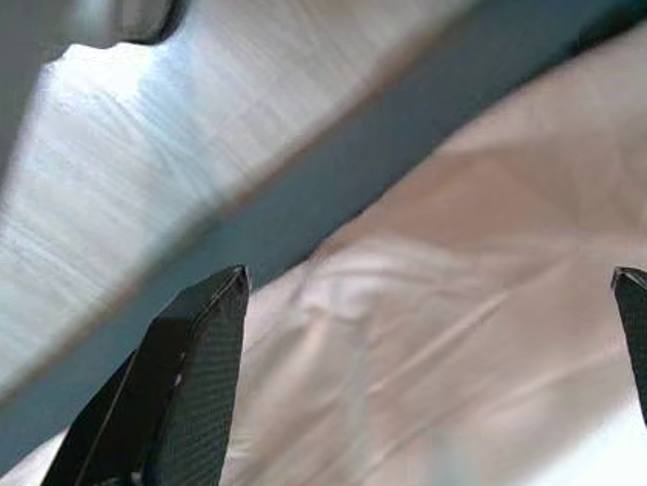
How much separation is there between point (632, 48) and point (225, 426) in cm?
25.1

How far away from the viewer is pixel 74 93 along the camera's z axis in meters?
0.546

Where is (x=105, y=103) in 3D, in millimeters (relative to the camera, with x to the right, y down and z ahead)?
(-189, -122, 555)

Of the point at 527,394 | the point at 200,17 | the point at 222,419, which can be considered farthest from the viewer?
the point at 200,17

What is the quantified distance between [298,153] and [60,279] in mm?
271

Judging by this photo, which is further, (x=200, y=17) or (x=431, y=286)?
(x=200, y=17)

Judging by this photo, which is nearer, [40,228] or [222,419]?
[222,419]

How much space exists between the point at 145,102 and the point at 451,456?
1.480ft

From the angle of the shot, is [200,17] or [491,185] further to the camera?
[200,17]

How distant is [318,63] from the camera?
55.6cm

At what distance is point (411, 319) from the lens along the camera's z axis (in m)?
0.259

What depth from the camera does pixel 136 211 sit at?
24.45 inches

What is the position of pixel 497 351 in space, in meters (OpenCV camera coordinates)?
(0.063, 0.039, 0.222)

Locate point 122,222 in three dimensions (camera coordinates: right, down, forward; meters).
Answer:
(-0.193, -0.021, 0.624)

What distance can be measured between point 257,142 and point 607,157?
40.5 centimetres

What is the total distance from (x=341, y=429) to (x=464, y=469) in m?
0.061

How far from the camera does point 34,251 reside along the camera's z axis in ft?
2.035

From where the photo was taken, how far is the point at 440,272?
0.260 metres

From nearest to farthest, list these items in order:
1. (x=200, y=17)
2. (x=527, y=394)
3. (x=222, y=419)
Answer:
(x=222, y=419) → (x=527, y=394) → (x=200, y=17)

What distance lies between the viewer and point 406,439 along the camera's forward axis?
229 millimetres

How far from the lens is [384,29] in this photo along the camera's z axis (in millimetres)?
542

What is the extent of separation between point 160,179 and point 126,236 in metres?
0.072

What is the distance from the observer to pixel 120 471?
0.227 feet
